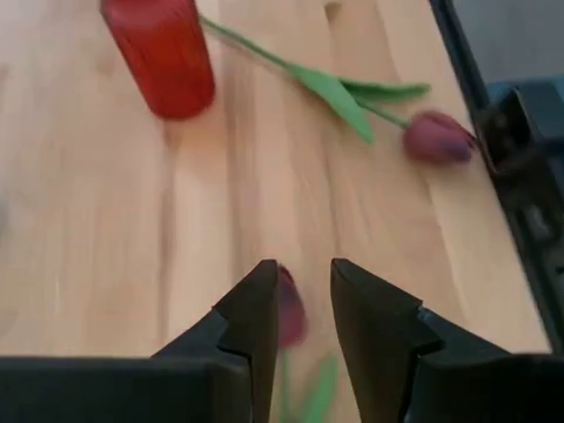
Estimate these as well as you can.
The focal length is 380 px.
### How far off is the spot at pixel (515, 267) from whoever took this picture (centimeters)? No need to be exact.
25

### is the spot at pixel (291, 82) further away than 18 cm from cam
Yes

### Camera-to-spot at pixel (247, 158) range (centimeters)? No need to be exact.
29

